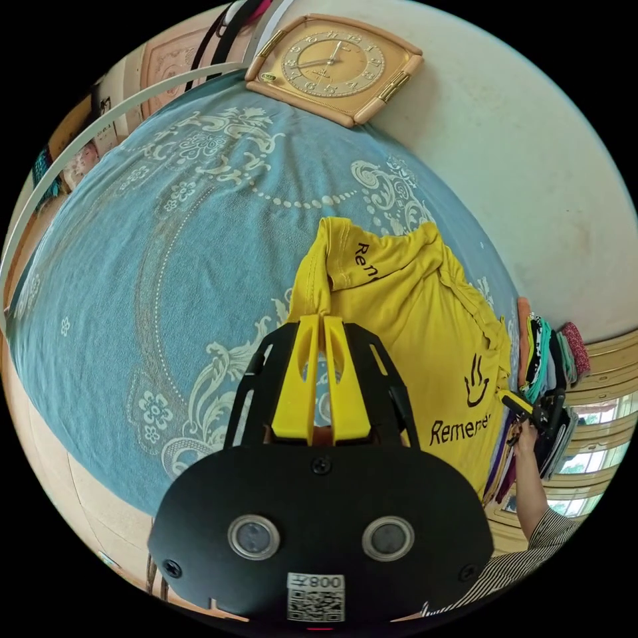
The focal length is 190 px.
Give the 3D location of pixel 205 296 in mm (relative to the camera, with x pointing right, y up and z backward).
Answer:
(-136, 33, -195)

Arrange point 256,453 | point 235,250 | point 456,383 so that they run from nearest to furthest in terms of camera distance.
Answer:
point 256,453
point 235,250
point 456,383

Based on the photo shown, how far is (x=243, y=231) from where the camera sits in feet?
0.726

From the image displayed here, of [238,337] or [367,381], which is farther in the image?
[238,337]

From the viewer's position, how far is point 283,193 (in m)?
0.250

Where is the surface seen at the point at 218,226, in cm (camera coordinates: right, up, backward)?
(-13.7, 13.2, -20.9)

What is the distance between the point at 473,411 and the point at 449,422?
0.404 feet

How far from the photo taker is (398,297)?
28.8 cm

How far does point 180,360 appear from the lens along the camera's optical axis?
17.4 cm

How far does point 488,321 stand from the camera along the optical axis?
1.410 ft

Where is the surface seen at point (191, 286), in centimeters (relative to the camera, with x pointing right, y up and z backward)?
(-15.5, 4.5, -18.9)

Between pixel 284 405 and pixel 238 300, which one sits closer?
pixel 284 405

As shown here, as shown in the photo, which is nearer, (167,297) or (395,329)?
(167,297)

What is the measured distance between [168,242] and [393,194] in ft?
1.466

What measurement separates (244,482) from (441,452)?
44.7 cm

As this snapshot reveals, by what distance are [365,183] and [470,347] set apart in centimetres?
45.4

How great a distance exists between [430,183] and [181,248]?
699 mm

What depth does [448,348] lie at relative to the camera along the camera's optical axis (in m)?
0.336

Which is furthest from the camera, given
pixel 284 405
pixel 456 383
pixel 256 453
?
pixel 456 383

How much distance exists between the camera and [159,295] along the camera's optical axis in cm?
17.2

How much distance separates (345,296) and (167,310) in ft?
0.761

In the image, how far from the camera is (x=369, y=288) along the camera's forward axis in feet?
0.900

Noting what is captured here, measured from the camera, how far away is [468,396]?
351mm
